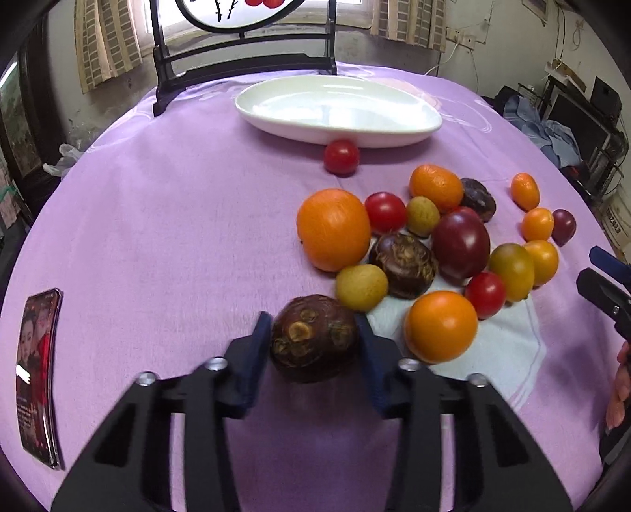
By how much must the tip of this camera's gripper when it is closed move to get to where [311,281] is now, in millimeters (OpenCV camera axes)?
(0, -22, 11)

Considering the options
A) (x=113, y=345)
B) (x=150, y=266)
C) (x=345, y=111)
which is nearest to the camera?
(x=113, y=345)

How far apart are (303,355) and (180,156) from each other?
0.791 feet

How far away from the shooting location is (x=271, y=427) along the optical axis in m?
0.094

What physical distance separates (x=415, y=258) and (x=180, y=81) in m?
0.543

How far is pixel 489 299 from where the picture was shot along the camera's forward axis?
0.366ft

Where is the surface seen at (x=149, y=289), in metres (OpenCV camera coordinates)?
(-0.107, 0.020, 0.133)

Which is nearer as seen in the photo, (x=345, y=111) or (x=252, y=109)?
(x=252, y=109)

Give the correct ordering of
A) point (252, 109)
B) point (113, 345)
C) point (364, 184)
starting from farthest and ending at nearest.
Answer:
1. point (252, 109)
2. point (364, 184)
3. point (113, 345)

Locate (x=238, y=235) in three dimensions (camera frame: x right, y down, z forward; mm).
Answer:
(-50, -16, 160)

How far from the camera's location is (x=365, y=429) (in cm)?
9.4

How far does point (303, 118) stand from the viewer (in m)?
0.260

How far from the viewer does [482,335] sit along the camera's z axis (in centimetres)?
11.9

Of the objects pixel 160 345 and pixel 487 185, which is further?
pixel 487 185

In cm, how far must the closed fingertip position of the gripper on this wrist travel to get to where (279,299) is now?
2.2

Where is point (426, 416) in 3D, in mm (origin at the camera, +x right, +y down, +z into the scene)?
(31, 42, 50)

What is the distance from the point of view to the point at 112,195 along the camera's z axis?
0.611 feet

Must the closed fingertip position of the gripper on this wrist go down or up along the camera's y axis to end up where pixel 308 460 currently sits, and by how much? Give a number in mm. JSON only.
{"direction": "down", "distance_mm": 60}

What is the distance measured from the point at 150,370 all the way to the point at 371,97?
42.5 cm

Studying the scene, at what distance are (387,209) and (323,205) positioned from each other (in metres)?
0.050

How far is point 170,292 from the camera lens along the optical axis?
0.437 ft

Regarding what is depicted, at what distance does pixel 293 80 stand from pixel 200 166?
0.232 metres

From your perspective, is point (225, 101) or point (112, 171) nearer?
point (112, 171)

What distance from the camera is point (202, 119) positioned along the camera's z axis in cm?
27.5

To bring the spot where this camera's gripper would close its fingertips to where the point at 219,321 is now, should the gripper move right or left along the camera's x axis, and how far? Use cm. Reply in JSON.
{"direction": "left", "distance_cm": 5.1}

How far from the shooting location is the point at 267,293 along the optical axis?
5.37 inches

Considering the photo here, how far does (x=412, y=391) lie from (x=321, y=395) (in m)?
0.057
